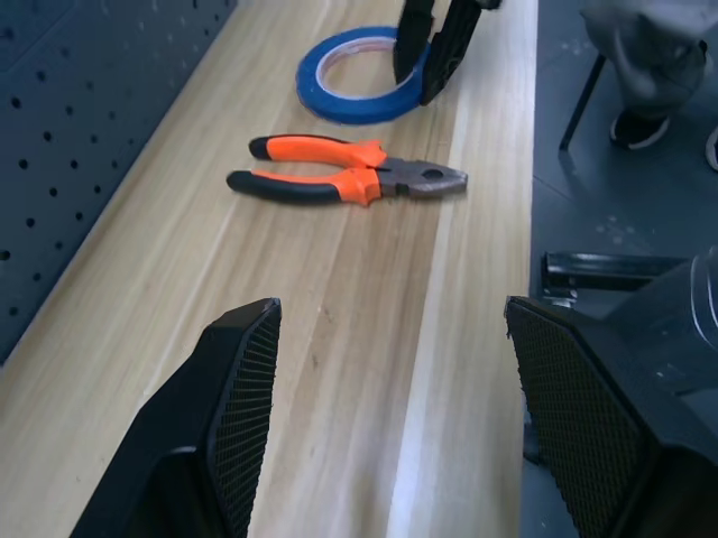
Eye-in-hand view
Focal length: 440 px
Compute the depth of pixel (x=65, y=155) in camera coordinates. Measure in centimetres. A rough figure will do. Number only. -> 29
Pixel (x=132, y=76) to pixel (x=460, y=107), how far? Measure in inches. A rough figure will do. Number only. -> 10
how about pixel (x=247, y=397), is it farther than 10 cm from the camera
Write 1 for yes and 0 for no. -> 0
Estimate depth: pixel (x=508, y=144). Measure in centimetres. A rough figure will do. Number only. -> 29
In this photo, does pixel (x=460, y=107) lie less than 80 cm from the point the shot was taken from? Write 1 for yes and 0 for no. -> 1
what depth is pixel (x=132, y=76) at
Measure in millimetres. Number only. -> 333
